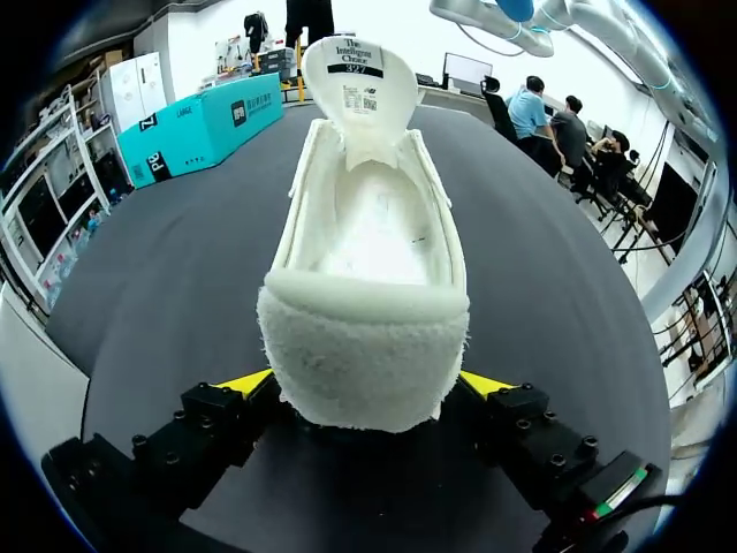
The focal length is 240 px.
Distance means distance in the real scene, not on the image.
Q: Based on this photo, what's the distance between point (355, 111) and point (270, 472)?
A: My estimate is 23cm.
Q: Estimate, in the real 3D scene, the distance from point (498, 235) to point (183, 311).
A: My estimate is 31cm.
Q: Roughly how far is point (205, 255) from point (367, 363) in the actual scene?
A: It comes to 23cm.
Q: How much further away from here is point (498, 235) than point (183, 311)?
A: Close to 7cm.
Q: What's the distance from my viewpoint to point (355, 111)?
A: The depth is 13cm.
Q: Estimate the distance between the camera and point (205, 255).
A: Roughly 20cm.
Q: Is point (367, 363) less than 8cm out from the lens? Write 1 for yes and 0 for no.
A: 1
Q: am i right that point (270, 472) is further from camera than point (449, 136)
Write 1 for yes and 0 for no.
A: 0
